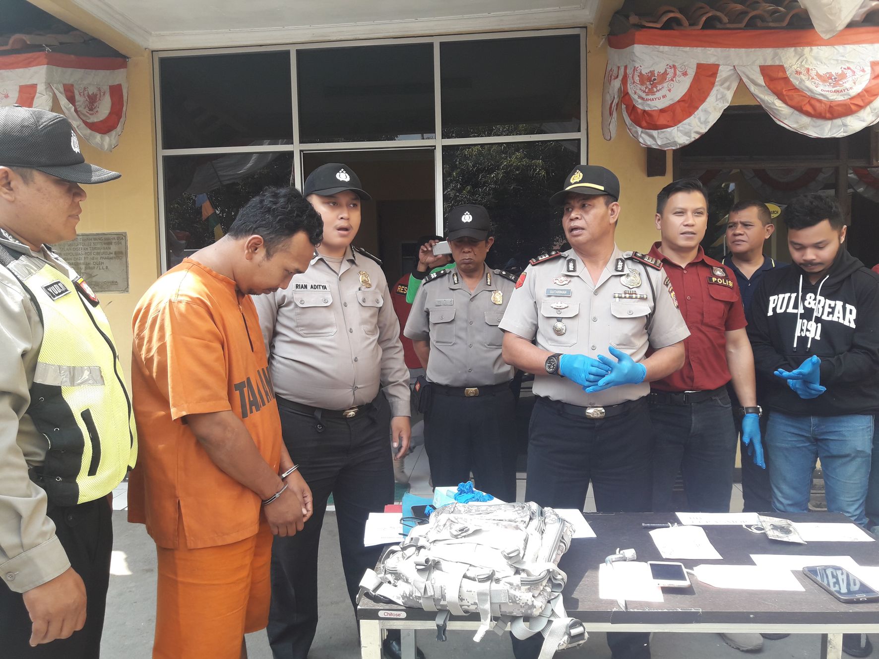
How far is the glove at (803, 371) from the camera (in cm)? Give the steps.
Edges: (774, 371), (819, 374)
Physical size ~ 16.0 cm
Size in the image = sqrt((819 - 774)**2 + (374 - 371)**2) = 45 px
Focal length ~ 710 px
Distance from the camera = focal length * physical size / size in the image = 710 * 16.0 / 45 = 252.4 cm
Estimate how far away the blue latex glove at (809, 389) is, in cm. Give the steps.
Edges: (787, 382), (826, 390)
Physical size ~ 14.0 cm
Size in the image = sqrt((826 - 787)**2 + (390 - 382)**2) = 40 px
Distance from the camera = focal length * physical size / size in the image = 710 * 14.0 / 40 = 248.5 cm
